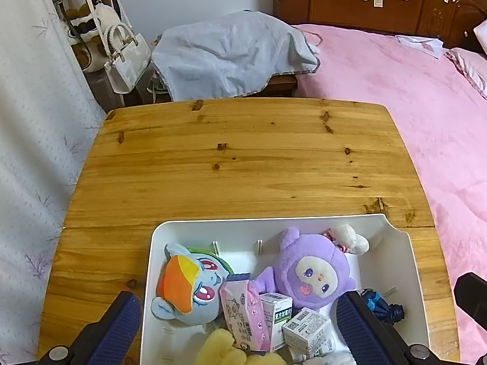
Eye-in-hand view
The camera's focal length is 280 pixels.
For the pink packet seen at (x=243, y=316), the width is 4.4 cm.
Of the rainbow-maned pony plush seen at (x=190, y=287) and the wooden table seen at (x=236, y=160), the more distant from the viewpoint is the wooden table.
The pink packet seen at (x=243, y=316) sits 27.4 cm from the camera.
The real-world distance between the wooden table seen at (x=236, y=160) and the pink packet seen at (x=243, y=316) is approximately 28.5 cm.
